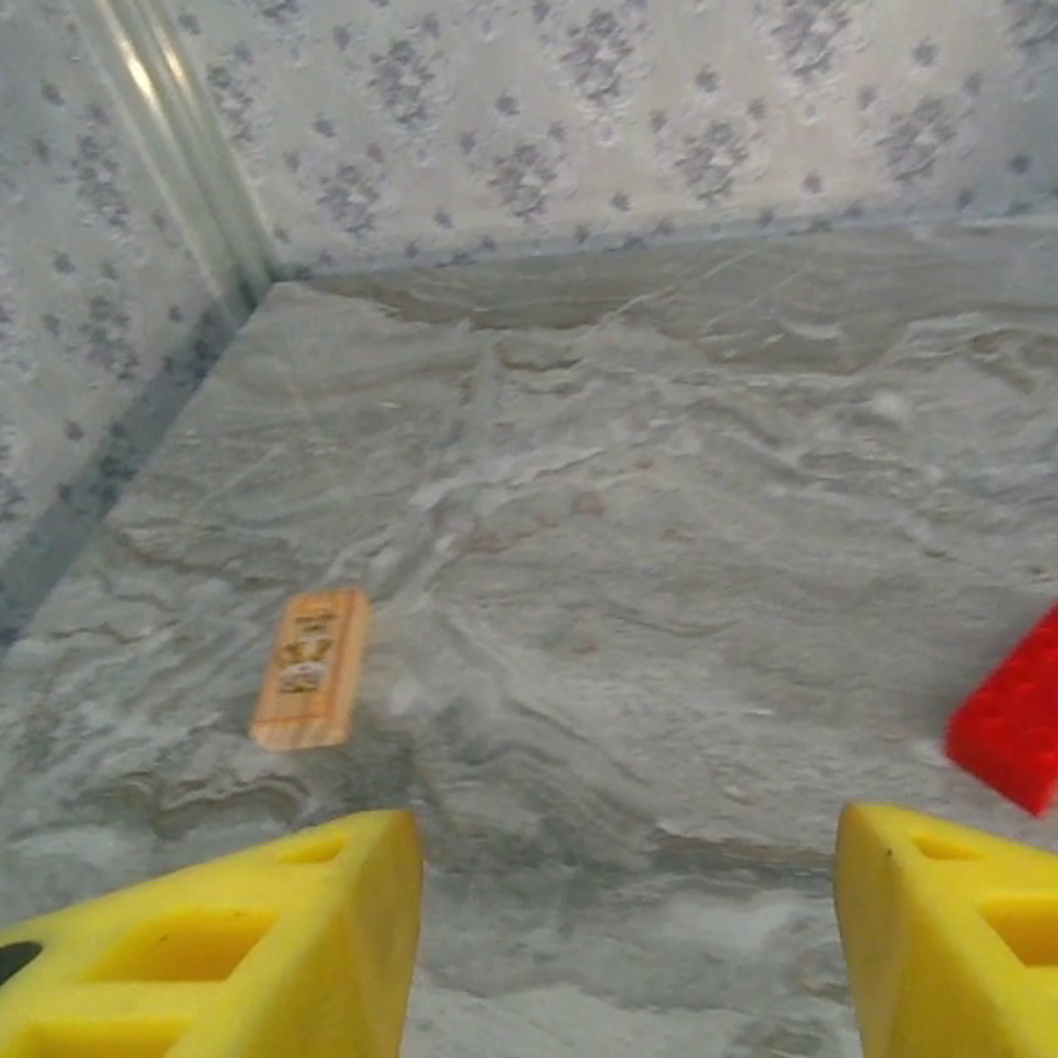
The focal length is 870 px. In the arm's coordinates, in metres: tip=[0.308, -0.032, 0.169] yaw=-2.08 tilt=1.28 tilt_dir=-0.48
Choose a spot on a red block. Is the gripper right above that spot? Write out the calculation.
Red block: at (1052, 702)
Going straight down, the gripper lands: below the image
Offset right in the image ≈ 0.107 m
Offset up in the image ≈ 0.102 m
Image right, in the arm's axes = (cos(yaw), sin(yaw)) = (cos(-2.08), sin(-2.08)) = (-0.487, -0.873)
Image up, in the arm's axes = (-sin(yaw), cos(yaw)) = (0.873, -0.487)
Move = offset right × image right + offset up × image up = 0.107 × (-0.487, -0.873) + 0.102 × (0.873, -0.487) = (0.037, -0.143) m
Goal = tip + move = (0.308, -0.032) + (0.037, -0.143) = (0.345, -0.175) m
Distance to move = √(0.037² + (-0.143)²) = 0.148 m
Lined up (within 0.02 m)? 0.148 ≥ 0.02, so no
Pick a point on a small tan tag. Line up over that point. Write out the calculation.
Small tan tag: at (309, 666)
Going straight down, the gripper lands: below the image
Offset right in the image ≈ -0.127 m
Offset up in the image ≈ 0.148 m
Image right, in the arm's axes = (cos(yaw), sin(yaw)) = (cos(-2.08), sin(-2.08)) = (-0.487, -0.873)
Image up, in the arm's axes = (-sin(yaw), cos(yaw)) = (0.873, -0.487)
Move = offset right × image right + offset up × image up = -0.127 × (-0.487, -0.873) + 0.148 × (0.873, -0.487) = (0.191, 0.039) m
Goal = tip + move = (0.308, -0.032) + (0.191, 0.039) = (0.499, 0.007) m
Distance to move = √(0.191² + 0.039²) = 0.195 m
Lined up before moving (within 0.02 m)? 0.195 ≥ 0.02, so no
